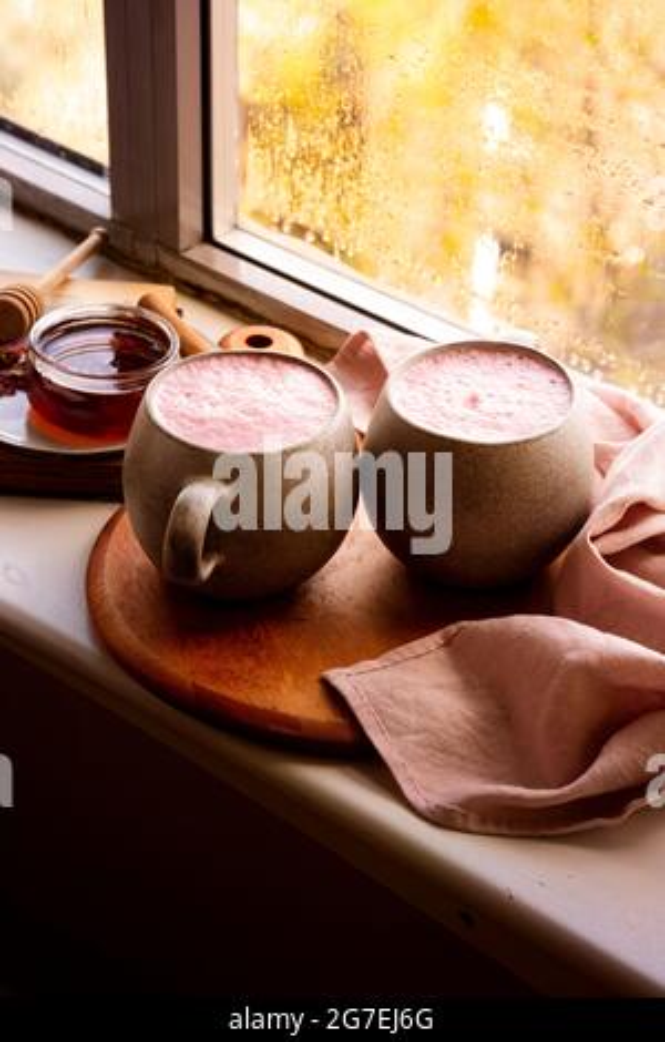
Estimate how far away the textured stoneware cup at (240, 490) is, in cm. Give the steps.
Edge pixels: (240, 350), (240, 599)
True size ~ 12.5 cm
Apparent size = 599 - 350 = 249 px
Focal length ~ 1560 px
Distance from the camera = focal length * true size / apparent size = 1560 * 12.5 / 249 = 78.3 cm
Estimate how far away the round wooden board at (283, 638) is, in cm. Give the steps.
Edge pixels: (86, 582), (509, 613)
True size ~ 22.4 cm
Apparent size = sqrt((509 - 86)**2 + (613 - 582)**2) = 424 px
Distance from the camera = focal length * true size / apparent size = 1560 * 22.4 / 424 = 82.4 cm
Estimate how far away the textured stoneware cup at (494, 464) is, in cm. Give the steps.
Edge pixels: (479, 341), (479, 587)
True size ~ 12.4 cm
Apparent size = 587 - 341 = 246 px
Distance from the camera = focal length * true size / apparent size = 1560 * 12.4 / 246 = 78.6 cm
